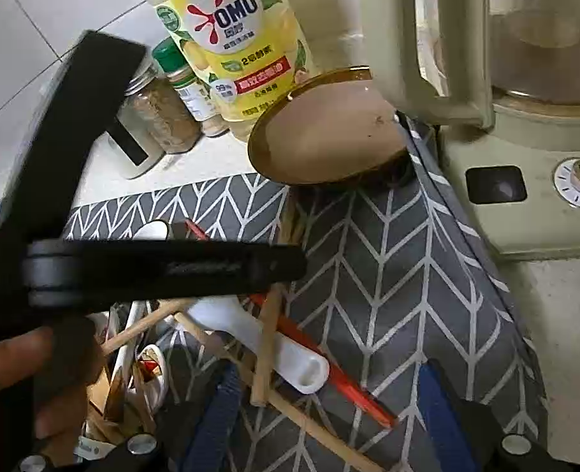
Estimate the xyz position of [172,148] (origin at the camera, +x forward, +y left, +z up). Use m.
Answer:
(0.403, 0.128, 0.096)

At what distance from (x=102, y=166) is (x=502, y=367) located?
50.8 cm

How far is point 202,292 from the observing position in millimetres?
118

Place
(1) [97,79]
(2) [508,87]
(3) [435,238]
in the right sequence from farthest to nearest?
(3) [435,238] → (2) [508,87] → (1) [97,79]

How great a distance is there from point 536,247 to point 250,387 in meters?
0.176

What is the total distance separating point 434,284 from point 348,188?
100mm

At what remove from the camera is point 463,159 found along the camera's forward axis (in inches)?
8.18

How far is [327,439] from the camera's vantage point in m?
0.170

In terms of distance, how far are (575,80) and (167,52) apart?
1.075 feet

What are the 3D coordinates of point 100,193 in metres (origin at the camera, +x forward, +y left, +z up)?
(0.443, 0.236, 0.056)

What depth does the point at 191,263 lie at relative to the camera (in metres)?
0.115

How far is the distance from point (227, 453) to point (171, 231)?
0.191 meters

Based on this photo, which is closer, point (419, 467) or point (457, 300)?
point (419, 467)

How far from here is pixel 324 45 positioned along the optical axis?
348mm

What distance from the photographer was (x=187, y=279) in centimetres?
11.4

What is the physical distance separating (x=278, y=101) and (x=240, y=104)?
33mm

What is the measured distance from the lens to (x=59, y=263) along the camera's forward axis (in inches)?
3.58

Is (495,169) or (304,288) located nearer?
(495,169)

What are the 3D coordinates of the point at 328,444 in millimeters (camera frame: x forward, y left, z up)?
(170, -17, -101)

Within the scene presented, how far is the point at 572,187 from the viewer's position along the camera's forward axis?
0.554 feet

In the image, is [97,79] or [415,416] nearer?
[97,79]

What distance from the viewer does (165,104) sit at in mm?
367

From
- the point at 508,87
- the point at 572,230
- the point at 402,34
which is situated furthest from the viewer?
the point at 508,87
